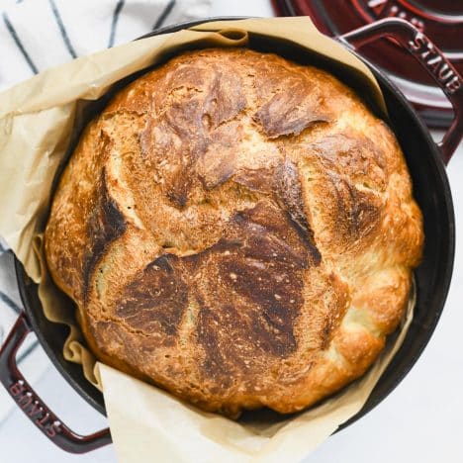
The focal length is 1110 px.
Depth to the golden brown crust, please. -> 60.3 cm
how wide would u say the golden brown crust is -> 20.0 cm
